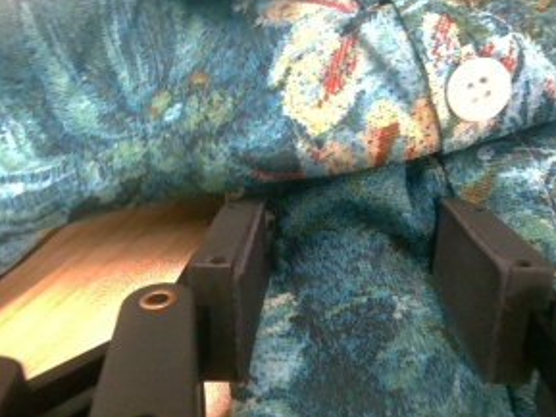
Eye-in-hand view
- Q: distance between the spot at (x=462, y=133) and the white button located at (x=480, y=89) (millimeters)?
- About 11 mm, straight-line.
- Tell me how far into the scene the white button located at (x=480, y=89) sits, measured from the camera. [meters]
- Roughly 0.094 m.
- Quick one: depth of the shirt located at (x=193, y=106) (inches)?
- The camera is 4.7 in from the shirt located at (x=193, y=106).
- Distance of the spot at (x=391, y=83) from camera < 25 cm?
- Yes.
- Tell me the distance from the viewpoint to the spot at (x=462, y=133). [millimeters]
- That's 98 mm.
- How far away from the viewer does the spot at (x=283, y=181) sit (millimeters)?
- Estimated at 108 mm.
